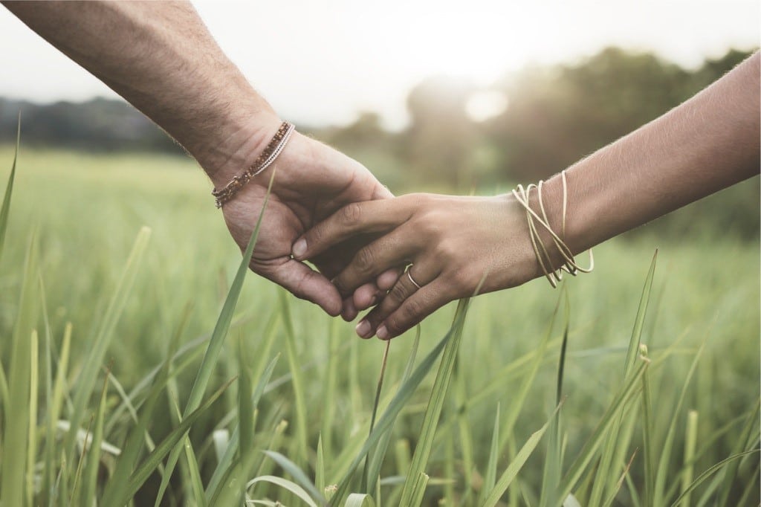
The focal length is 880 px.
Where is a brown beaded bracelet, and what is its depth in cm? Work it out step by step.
Location: (256, 165)
Edge pixels: (216, 204), (293, 126)
Span in pixels = sqrt((293 - 216)^2 + (204 - 126)^2) = 110 px
Real span: about 7.5 cm
Distance = focal length * real span / span in pixels = 880 * 7.5 / 110 = 60.0 cm
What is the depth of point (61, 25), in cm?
50.7
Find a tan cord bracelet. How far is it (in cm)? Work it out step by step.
Location: (557, 241)
Edge pixels: (531, 184), (562, 279)
Span in pixels = sqrt((562 - 531)^2 + (279 - 184)^2) = 100 px
Real span: about 6.4 cm
Distance = focal length * real span / span in pixels = 880 * 6.4 / 100 = 56.3 cm
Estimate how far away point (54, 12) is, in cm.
50.1
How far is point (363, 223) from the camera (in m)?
0.603
